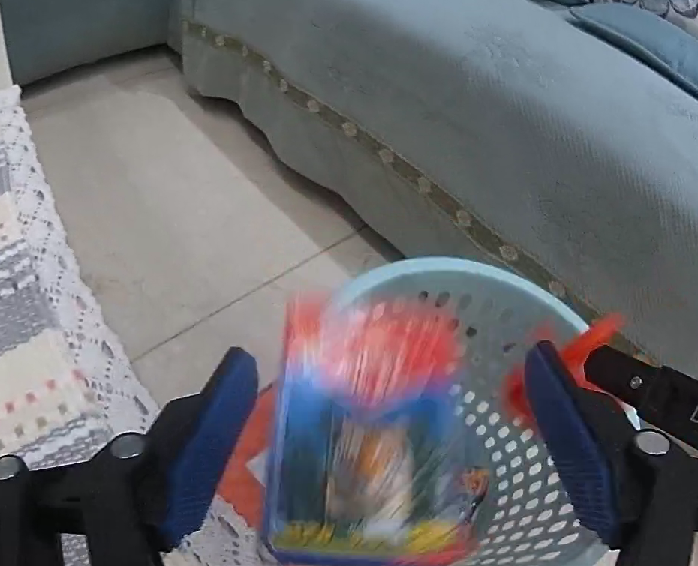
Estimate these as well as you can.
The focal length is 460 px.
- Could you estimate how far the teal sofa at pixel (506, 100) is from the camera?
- ~51.3 cm
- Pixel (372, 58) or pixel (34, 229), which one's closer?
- pixel (34, 229)
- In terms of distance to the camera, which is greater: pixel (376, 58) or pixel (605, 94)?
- pixel (376, 58)
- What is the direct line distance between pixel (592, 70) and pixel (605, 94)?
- ~6.7 cm
